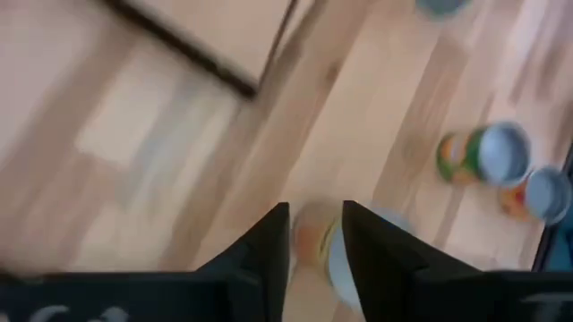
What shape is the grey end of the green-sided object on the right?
Round
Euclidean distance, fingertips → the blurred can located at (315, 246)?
about 18.6 cm
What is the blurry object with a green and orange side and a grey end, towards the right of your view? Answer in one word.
Can
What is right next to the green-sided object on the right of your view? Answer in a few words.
A smaller orange-sided can
